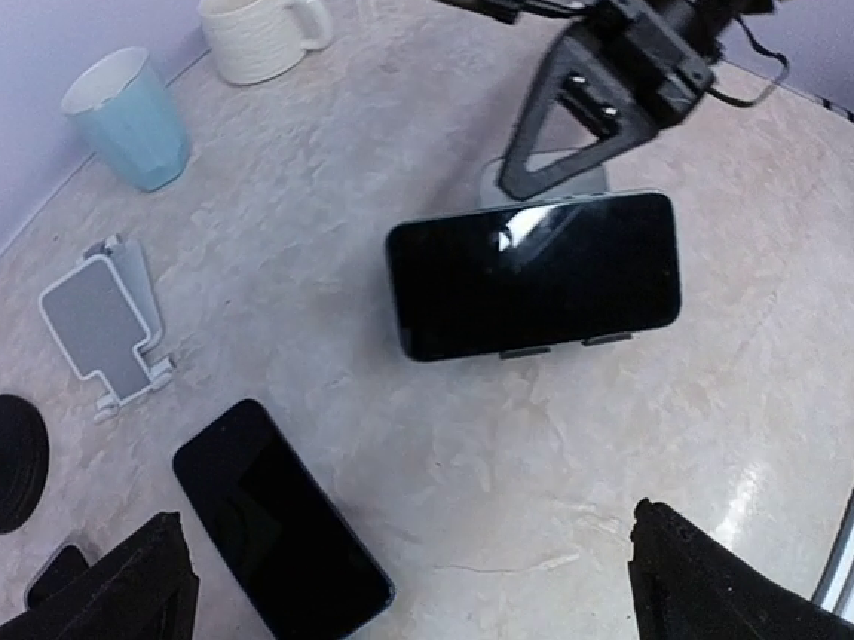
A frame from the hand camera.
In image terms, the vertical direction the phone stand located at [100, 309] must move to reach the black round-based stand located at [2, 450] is down.
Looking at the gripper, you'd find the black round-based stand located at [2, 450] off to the left in this shot.
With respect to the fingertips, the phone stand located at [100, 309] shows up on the left side of the frame.
